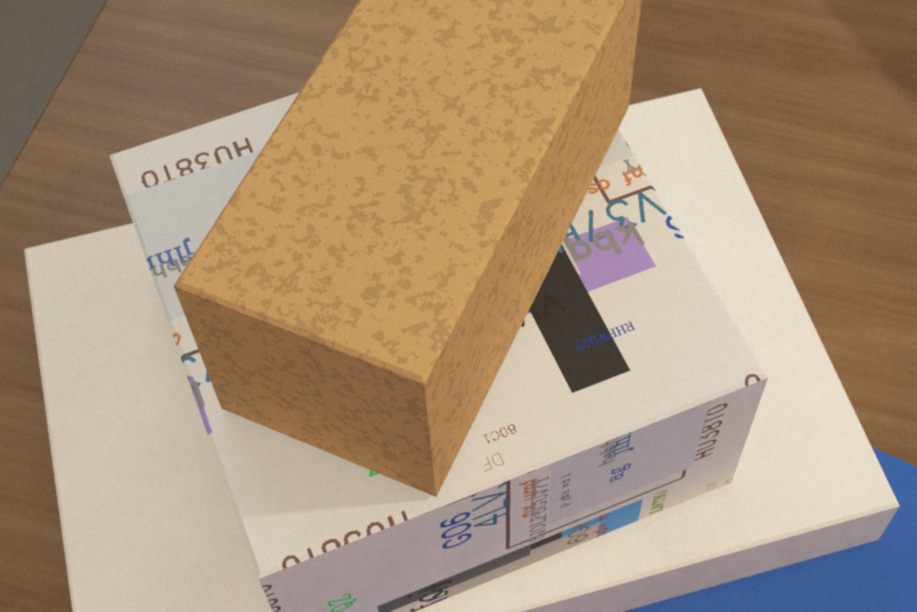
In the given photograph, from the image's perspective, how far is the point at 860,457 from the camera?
31.4 cm

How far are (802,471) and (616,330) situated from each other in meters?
0.069

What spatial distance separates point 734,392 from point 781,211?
0.125 metres

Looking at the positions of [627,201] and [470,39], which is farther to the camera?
[627,201]

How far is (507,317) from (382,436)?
0.035 meters

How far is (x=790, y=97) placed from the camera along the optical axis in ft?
1.309

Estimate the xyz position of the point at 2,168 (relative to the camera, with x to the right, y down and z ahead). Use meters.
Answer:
(-0.507, -0.152, 1.532)

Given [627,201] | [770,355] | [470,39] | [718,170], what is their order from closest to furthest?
1. [470,39]
2. [627,201]
3. [770,355]
4. [718,170]

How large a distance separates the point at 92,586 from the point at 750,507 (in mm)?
147

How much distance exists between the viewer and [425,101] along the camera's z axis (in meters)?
0.244

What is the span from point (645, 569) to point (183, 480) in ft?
0.348

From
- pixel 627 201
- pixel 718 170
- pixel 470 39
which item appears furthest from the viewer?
pixel 718 170

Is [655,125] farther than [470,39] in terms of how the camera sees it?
Yes

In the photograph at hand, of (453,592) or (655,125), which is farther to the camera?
(655,125)

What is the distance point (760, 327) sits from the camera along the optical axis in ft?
1.089

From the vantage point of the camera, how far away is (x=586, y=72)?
248 millimetres

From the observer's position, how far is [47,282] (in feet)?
1.129

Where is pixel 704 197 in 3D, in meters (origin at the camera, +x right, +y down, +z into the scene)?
(0.063, -0.028, 0.352)

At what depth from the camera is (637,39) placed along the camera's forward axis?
41.2 cm

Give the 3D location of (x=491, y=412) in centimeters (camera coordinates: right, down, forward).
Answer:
(0.6, 2.0, 26.4)

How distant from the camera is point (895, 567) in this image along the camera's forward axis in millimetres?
323

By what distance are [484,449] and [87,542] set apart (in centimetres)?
10.4

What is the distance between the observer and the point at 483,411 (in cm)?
26.4
